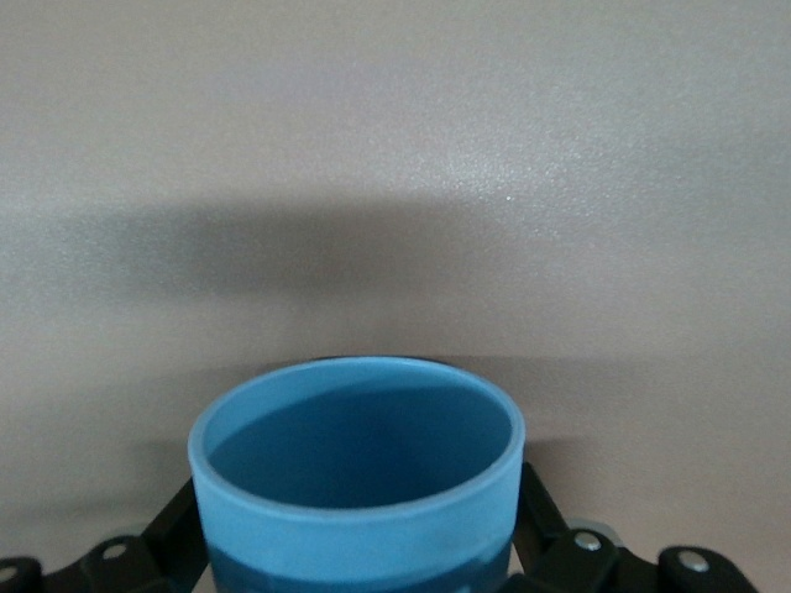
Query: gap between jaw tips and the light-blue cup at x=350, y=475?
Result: Estimated at 13 mm.
